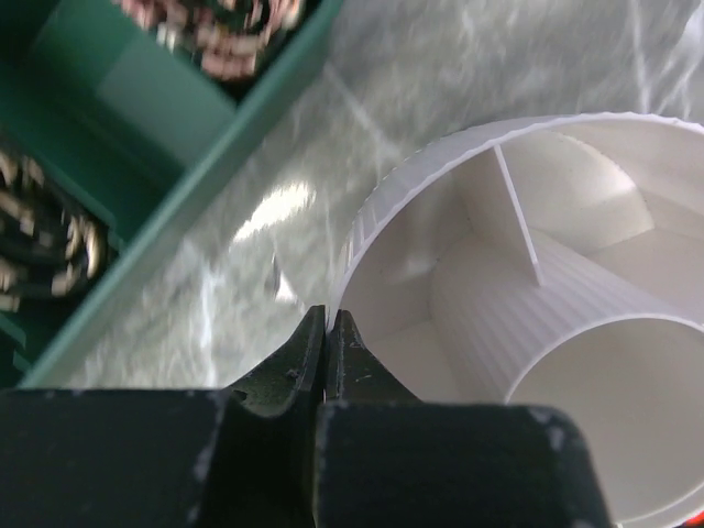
**Question:** What's the depth of the point at (242, 86) in this frame?
**Answer:** 14.0 centimetres

**Question:** How far is the point at (142, 198) from me, looking through this camera?
**Answer:** 18.7 centimetres

**Question:** Camera-to-point at (112, 240) range?
**Answer:** 14.6 centimetres

**Question:** Given 10 centimetres, is the point at (90, 62) nearer the camera than that?
**Answer:** no

**Question:** Which is nearer to us in this shot, the point at (646, 465) or the point at (249, 226)?
**Answer:** the point at (646, 465)

**Question:** Calculate the distance from the point at (249, 226) to the point at (242, 86).
**Answer:** 9.1 centimetres

